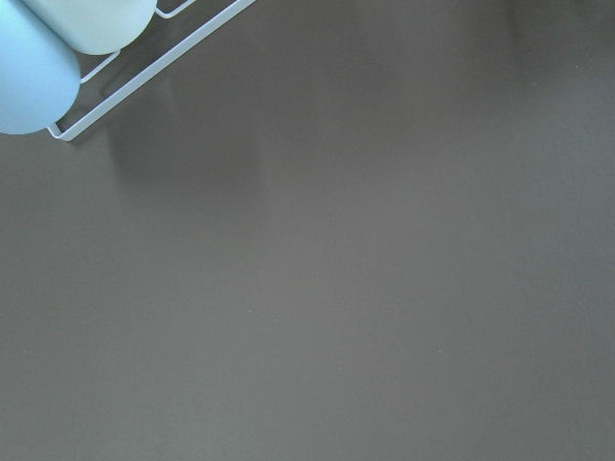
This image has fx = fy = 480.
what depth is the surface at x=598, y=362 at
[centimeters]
35.1 centimeters.
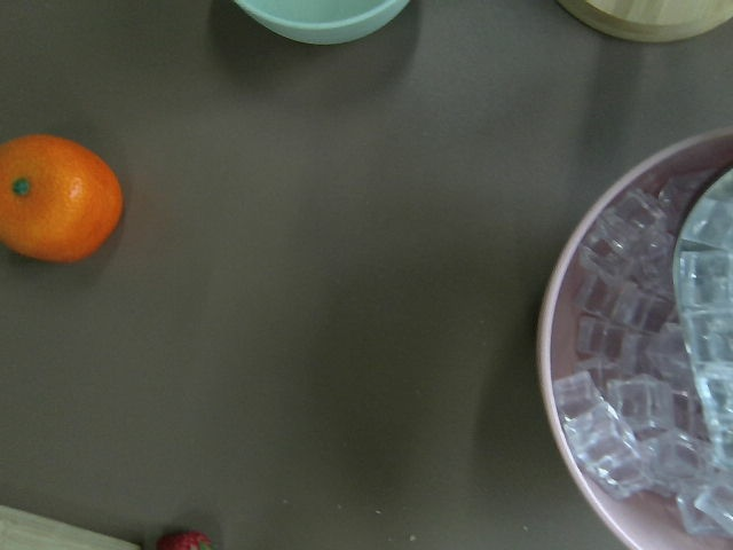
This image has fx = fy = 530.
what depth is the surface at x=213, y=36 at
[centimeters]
34.8 centimeters.
